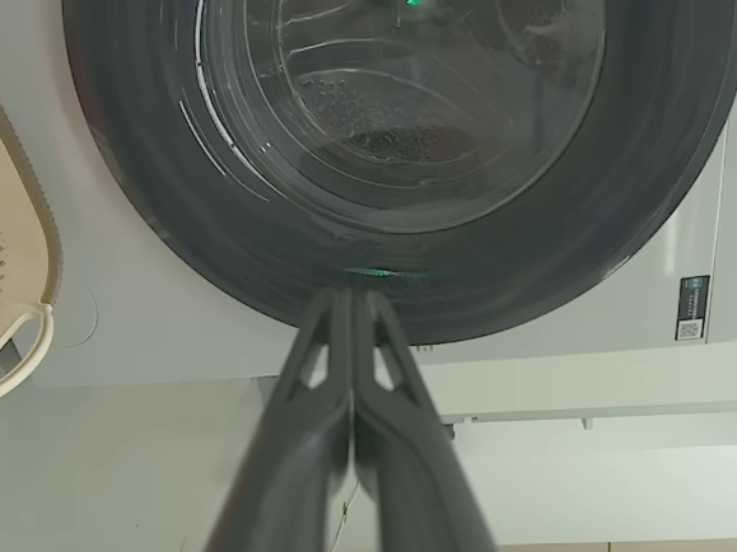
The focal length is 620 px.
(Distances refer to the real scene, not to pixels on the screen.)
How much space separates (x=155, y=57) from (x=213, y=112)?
5.6 centimetres

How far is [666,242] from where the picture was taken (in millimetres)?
522

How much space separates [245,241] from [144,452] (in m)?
0.552

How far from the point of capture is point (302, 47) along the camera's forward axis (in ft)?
1.571

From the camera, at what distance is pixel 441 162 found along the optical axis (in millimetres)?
503

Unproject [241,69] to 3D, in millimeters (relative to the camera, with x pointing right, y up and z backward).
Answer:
(-96, 157, -463)

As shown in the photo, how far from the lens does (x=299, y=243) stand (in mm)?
497

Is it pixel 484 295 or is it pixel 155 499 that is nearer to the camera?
pixel 484 295

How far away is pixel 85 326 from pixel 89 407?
0.256m

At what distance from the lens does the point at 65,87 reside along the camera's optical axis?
458 mm

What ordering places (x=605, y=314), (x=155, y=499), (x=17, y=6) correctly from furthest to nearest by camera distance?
1. (x=155, y=499)
2. (x=605, y=314)
3. (x=17, y=6)

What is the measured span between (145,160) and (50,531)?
46.4cm

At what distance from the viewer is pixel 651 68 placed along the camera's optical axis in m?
0.432

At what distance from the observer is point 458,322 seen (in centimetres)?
49.8

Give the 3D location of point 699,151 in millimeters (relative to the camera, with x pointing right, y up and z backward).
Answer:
(237, 89, -438)

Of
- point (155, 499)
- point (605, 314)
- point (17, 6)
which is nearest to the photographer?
point (17, 6)

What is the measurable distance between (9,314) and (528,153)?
16.17 inches

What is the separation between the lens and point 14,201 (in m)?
0.475

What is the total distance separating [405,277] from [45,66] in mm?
318

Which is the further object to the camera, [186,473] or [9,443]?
[186,473]

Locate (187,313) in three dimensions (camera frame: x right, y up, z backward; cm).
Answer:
(-15.9, -3.3, -55.0)

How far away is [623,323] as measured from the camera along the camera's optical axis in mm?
559

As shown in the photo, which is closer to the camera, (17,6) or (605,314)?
(17,6)
